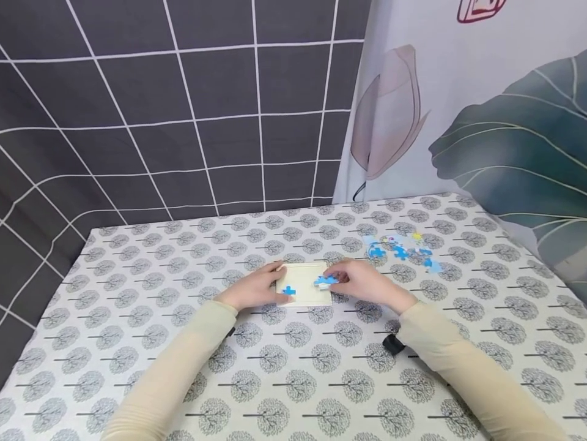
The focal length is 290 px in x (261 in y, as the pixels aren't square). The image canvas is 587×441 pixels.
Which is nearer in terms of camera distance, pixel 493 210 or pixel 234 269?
pixel 234 269

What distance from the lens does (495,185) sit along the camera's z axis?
73.3 cm

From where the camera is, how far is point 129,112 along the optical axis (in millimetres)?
491

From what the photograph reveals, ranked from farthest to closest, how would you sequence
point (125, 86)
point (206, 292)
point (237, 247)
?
point (237, 247)
point (206, 292)
point (125, 86)

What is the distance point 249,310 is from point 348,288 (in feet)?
0.643

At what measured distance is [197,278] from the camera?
60.9 centimetres

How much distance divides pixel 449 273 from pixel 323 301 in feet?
0.868

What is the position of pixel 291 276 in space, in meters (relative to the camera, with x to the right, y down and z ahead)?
(-0.005, 0.133, 0.613)

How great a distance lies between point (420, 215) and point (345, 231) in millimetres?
192

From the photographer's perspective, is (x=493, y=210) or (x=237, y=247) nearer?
(x=237, y=247)

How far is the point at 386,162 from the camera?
0.695 meters

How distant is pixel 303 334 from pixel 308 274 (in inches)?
5.50

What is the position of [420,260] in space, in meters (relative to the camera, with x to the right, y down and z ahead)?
(0.267, 0.094, 0.638)

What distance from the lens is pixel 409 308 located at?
450 millimetres

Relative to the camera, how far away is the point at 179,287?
590mm

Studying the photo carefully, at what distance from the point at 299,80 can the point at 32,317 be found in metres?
0.712

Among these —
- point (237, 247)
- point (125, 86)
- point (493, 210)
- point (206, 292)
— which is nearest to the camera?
point (125, 86)

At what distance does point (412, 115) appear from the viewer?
24.06 inches

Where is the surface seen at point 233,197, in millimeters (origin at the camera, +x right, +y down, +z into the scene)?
(-150, -65, 706)

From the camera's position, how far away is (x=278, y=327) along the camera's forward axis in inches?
20.92

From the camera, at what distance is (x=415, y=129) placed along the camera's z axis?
0.641m

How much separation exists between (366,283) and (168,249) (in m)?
0.459

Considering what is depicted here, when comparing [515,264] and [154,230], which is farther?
[154,230]
